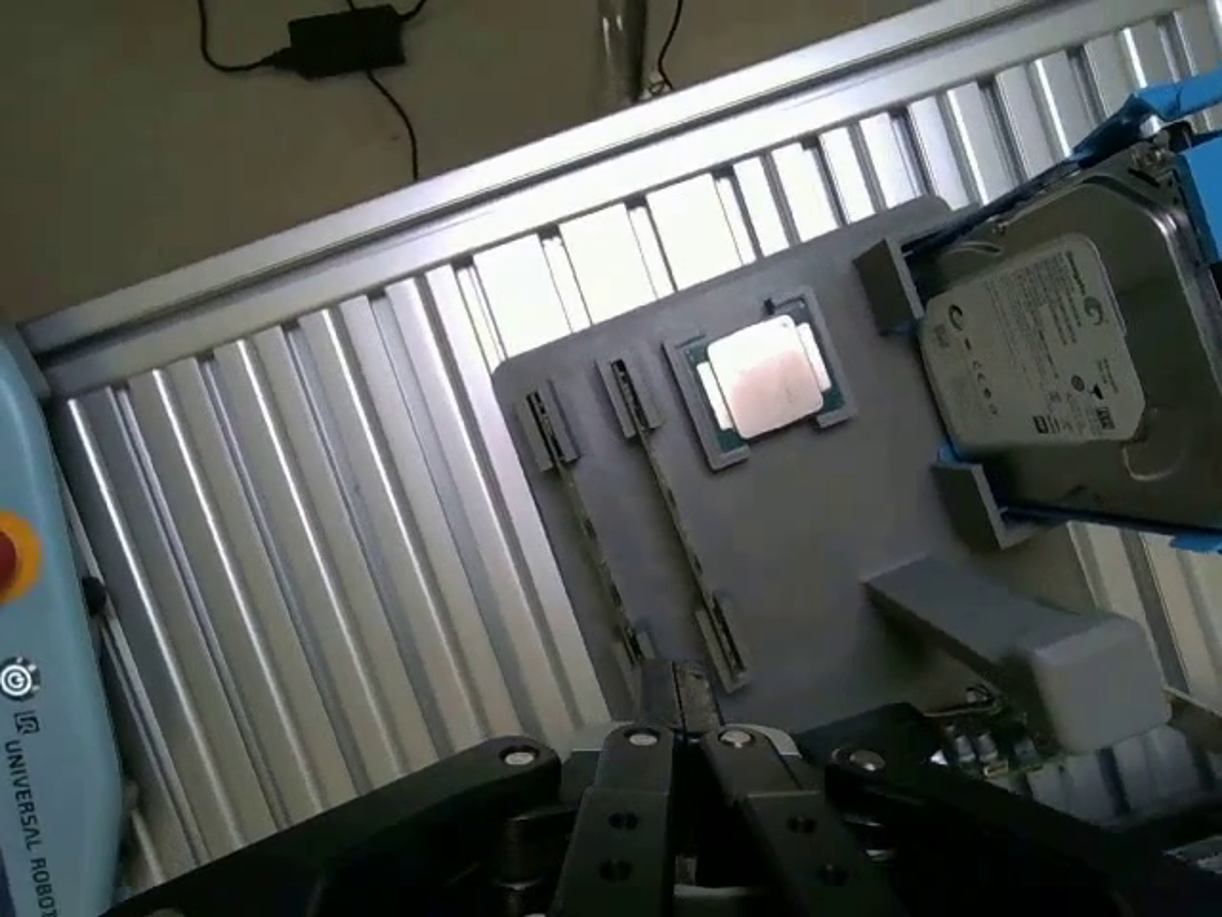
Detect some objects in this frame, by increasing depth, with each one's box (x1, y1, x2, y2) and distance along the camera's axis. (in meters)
silver computer processor: [918, 138, 1222, 527]; 0.217 m
silver computer processor: [697, 315, 832, 439]; 0.305 m
gray plastic board: [495, 199, 1086, 730]; 0.320 m
black power adapter: [275, 6, 405, 80]; 1.147 m

